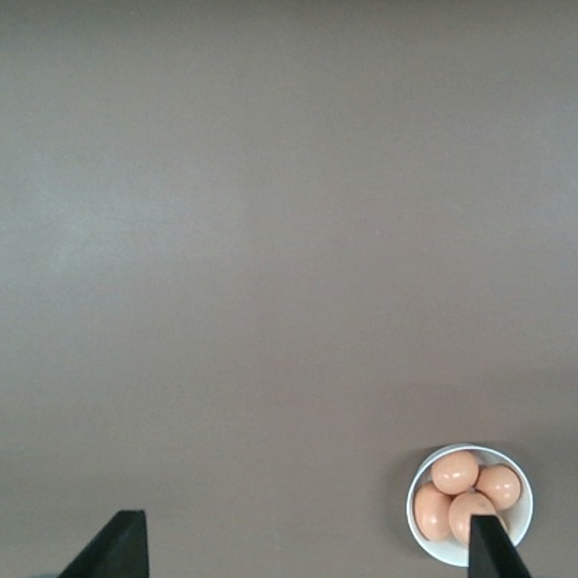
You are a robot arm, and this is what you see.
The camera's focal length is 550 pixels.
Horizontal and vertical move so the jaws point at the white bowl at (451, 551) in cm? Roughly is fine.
11 centimetres right / 19 centimetres down.

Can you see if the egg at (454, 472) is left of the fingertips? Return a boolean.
False

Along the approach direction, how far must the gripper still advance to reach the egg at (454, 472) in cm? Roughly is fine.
33 centimetres.

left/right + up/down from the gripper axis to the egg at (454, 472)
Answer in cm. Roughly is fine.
11 centimetres right / 11 centimetres down.

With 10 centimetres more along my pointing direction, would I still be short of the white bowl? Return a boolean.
True

